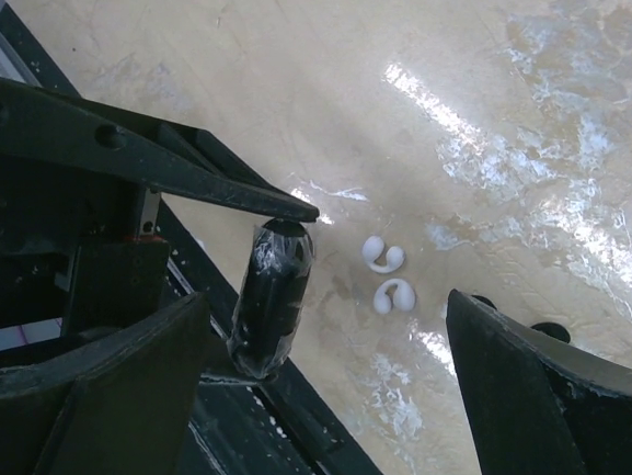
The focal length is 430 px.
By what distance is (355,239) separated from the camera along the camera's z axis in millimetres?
300

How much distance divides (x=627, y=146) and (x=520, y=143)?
2.18 inches

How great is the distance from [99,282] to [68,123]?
0.078m

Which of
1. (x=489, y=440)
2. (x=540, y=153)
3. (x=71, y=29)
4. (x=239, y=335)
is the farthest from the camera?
(x=71, y=29)

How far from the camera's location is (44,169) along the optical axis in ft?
0.525

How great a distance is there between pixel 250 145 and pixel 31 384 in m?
0.292

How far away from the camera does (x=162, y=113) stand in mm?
387

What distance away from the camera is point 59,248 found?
0.569 ft

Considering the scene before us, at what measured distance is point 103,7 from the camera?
16.93 inches

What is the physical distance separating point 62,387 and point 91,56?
0.454 metres

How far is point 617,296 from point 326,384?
0.620ft

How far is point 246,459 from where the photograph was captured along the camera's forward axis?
0.321 m

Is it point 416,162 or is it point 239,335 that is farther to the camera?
point 416,162

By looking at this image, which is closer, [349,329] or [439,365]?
[439,365]

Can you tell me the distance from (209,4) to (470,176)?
26.6 cm

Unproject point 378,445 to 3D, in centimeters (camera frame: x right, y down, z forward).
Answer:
(4.2, 14.0, 28.4)

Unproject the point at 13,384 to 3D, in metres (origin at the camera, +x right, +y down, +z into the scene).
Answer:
(-0.047, 0.023, 0.068)

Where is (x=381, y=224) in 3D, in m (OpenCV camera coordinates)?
(0.045, -0.009, 0.293)

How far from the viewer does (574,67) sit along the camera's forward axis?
24.8cm

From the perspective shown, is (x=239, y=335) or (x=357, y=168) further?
(x=357, y=168)

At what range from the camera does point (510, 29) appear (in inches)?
10.40

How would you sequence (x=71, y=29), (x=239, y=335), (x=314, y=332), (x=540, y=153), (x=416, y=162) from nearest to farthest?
1. (x=239, y=335)
2. (x=540, y=153)
3. (x=416, y=162)
4. (x=314, y=332)
5. (x=71, y=29)

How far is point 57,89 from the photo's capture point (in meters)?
0.455
